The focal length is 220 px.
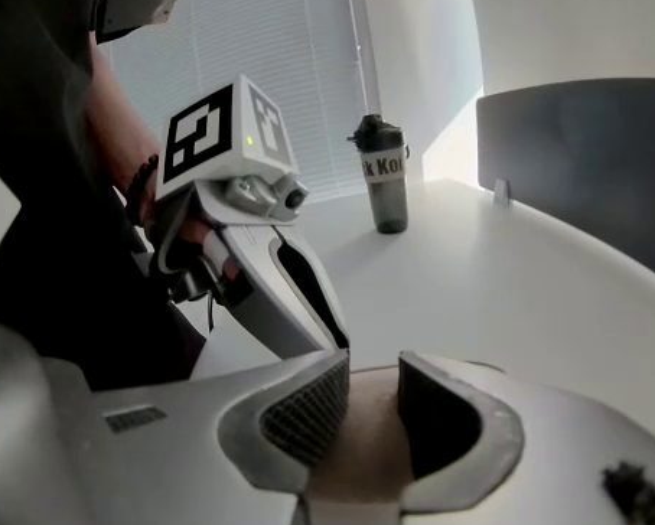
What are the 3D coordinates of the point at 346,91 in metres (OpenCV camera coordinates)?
(0.040, -0.557, 0.593)

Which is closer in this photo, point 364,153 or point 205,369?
point 205,369

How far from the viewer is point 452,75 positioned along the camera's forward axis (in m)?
0.495

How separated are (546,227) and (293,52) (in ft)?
2.802

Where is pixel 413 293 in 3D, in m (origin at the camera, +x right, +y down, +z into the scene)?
(0.102, 0.039, 0.248)

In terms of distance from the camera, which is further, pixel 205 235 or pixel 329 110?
pixel 329 110

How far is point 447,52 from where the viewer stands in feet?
1.492

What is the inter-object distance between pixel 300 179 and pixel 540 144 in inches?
27.78

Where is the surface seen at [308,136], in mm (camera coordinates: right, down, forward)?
(-80, -424, 679)

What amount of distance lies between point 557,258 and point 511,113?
0.995 ft

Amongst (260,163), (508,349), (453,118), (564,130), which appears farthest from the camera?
(453,118)

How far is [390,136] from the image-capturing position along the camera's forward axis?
0.982ft

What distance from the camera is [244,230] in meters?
0.124

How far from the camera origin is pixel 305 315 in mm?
120

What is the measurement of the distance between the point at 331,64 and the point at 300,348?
80.8 centimetres

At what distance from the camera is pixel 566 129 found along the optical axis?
166 millimetres

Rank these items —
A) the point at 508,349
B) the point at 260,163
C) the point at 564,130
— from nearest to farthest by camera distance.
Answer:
1. the point at 260,163
2. the point at 508,349
3. the point at 564,130

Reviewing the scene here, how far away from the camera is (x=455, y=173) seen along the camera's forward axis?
67.7cm

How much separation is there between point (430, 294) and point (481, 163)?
17.14 inches

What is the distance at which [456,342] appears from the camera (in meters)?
0.174

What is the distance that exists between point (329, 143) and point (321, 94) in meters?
0.168

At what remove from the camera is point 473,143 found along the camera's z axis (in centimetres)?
60.3
